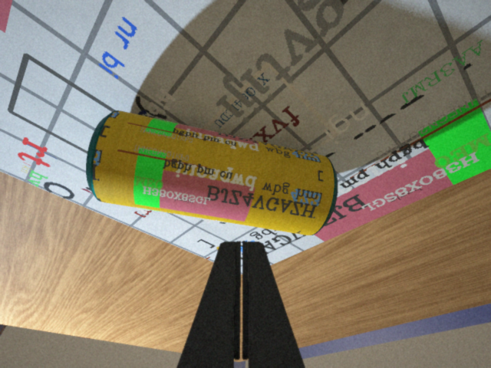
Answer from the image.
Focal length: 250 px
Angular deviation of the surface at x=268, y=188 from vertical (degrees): 48
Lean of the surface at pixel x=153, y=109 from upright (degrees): 90
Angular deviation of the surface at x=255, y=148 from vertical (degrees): 4
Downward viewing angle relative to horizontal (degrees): 44
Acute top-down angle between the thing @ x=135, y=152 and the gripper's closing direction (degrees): 14
